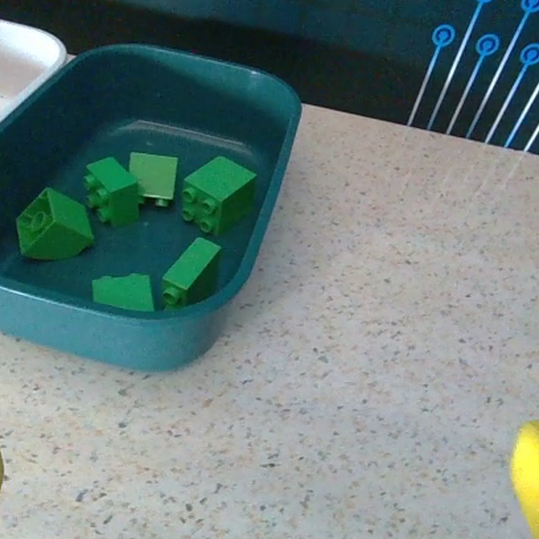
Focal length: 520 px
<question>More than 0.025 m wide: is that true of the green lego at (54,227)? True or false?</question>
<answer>True</answer>
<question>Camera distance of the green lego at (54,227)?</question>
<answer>0.295 m</answer>
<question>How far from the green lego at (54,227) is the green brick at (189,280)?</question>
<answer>0.086 m</answer>
